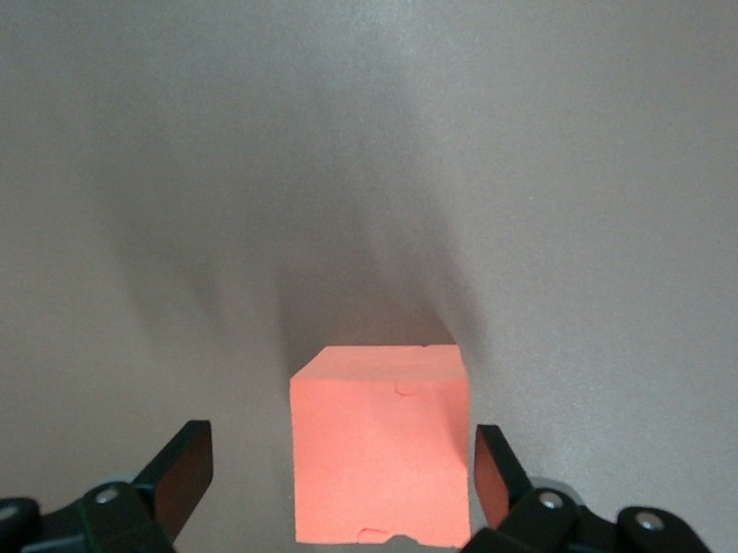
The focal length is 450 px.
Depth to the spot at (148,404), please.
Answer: 22.2 cm.
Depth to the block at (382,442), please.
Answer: 14.6 cm.
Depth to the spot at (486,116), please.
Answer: 19.7 cm.
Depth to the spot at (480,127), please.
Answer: 19.7 cm.
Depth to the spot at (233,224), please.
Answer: 21.3 cm.
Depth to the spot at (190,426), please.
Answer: 14.2 cm.
